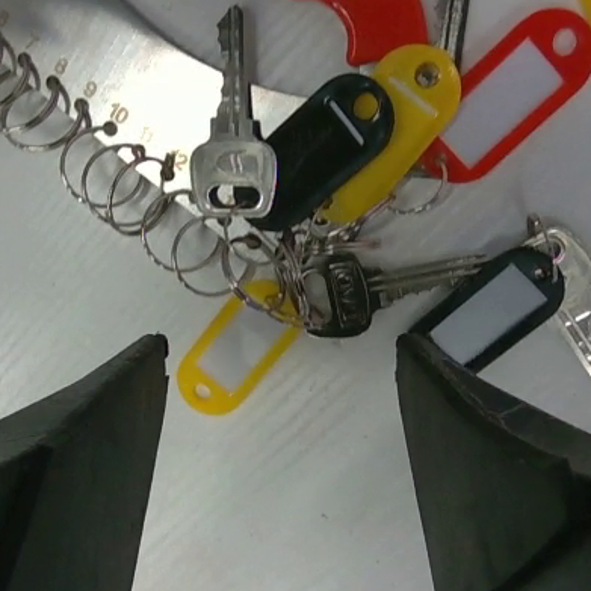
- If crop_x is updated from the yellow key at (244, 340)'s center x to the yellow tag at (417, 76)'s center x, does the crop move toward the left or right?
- Right
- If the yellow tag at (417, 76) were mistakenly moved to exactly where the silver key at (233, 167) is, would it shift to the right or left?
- Left
